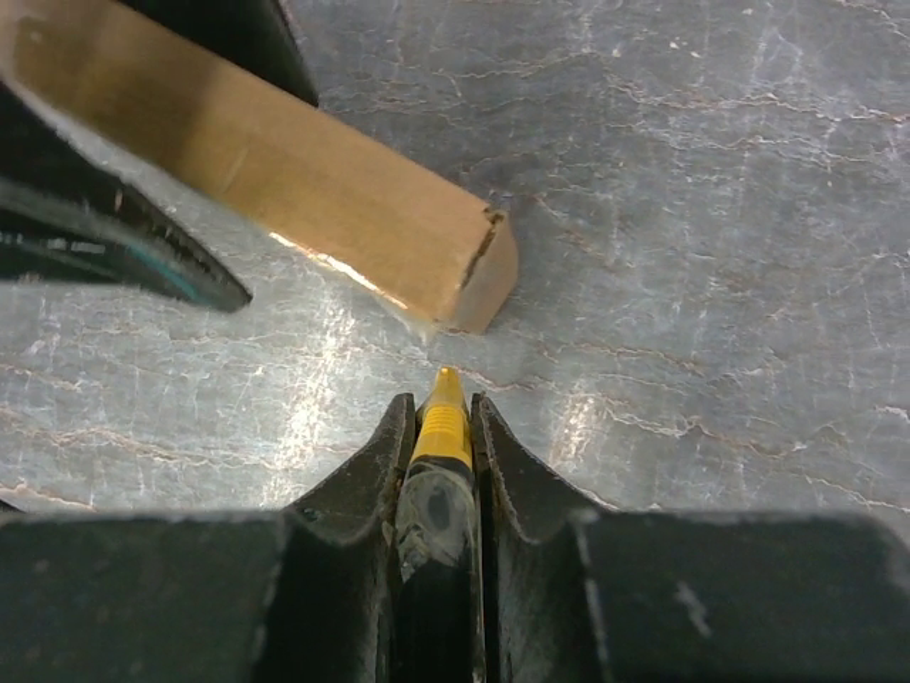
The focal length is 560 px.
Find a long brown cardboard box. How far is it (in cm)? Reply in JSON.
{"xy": [333, 192], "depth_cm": 13.2}
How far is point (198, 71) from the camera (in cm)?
13.9
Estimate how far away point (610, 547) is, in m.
0.033
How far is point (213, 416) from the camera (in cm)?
28.1
